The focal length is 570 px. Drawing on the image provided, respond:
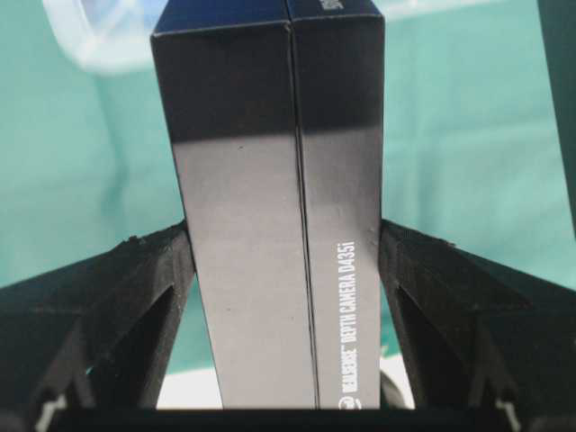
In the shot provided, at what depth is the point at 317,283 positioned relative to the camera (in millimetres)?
160

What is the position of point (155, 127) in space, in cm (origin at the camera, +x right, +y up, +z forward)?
(-9.9, 6.8, 46.1)

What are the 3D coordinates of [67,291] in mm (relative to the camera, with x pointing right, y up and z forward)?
(-38, -14, 104)

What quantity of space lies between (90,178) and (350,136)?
1.254ft

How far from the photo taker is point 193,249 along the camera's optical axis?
0.154m

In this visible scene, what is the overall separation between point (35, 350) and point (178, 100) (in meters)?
0.064

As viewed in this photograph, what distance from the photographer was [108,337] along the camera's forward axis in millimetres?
106

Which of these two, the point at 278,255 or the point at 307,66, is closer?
the point at 307,66

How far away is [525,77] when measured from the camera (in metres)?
0.474

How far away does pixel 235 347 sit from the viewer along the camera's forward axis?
0.560ft

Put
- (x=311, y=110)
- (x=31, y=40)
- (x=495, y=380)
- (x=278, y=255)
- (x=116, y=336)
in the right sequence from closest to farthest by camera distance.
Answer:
(x=495, y=380) < (x=116, y=336) < (x=311, y=110) < (x=278, y=255) < (x=31, y=40)

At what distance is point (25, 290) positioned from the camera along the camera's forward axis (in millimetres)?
105

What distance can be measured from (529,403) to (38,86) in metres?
0.436

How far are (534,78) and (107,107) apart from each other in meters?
0.349

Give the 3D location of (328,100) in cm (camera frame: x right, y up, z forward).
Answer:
(1.2, 2.6, 13.2)

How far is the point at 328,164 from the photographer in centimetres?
14.1

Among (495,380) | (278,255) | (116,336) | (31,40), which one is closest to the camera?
(495,380)

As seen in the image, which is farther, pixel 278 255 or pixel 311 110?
pixel 278 255

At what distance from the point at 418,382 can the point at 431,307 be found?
0.022 meters

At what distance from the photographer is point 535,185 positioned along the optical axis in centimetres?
52.2

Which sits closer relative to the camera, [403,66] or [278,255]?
[278,255]

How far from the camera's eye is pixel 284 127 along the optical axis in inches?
5.32

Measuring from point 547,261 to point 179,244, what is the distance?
0.511 m
